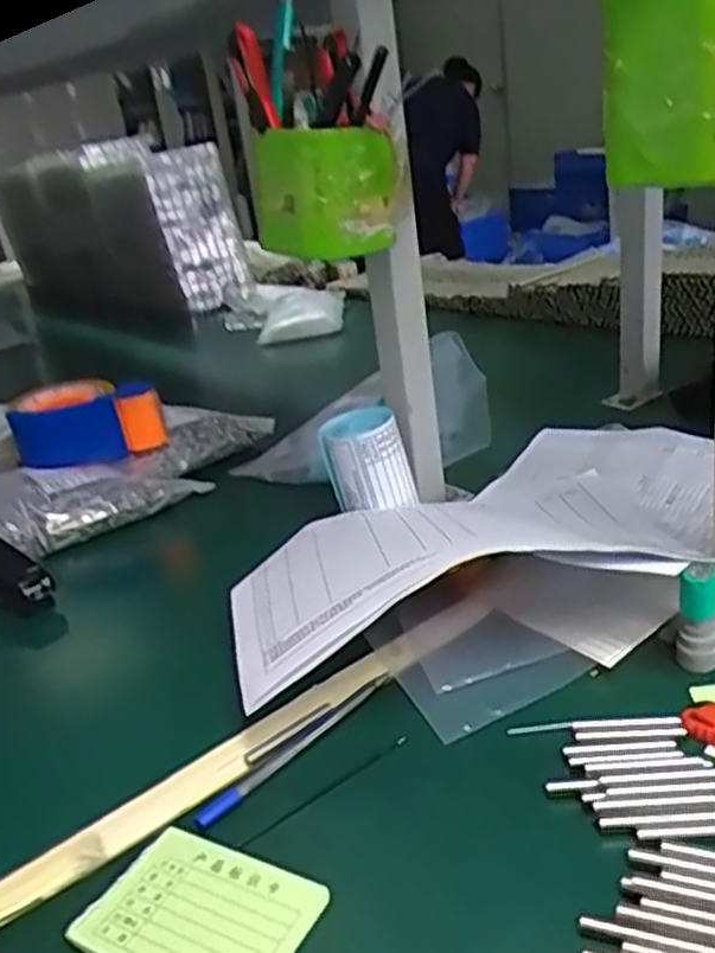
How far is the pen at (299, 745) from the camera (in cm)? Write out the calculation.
Edges: (195, 826), (387, 677)
True size across the line of sight ≈ 13.6 cm
Apparent size = √((387 - 195)² + (826 - 677)²) = 243 px
Focal length ≈ 860 px
Distance = focal length × true size / apparent size = 860 × 13.6 / 243 = 48.1 cm
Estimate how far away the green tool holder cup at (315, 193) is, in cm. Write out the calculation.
Edges: (252, 179), (399, 179)
True size across the line of sight ≈ 10.0 cm
Apparent size = 399 - 252 = 147 px
Distance = focal length × true size / apparent size = 860 × 10.0 / 147 = 58.5 cm
